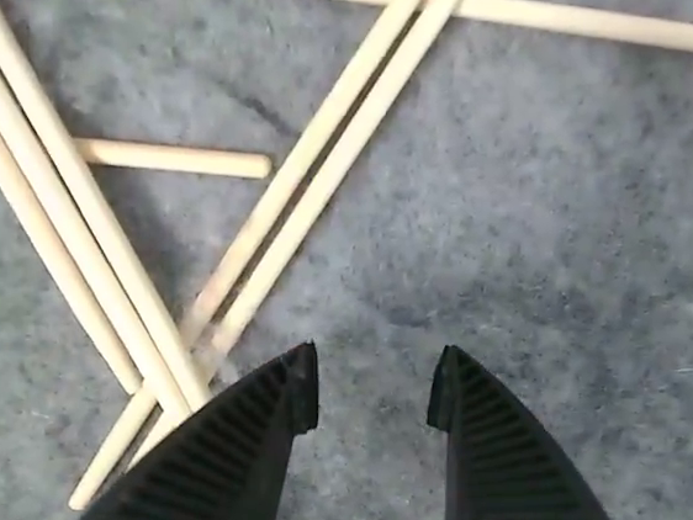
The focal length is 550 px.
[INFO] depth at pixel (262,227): 0.134 meters
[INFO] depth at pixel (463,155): 0.140 meters
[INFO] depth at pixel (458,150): 0.140 meters
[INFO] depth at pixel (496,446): 0.095 meters
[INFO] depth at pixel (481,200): 0.142 meters
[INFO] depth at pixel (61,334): 0.141 meters
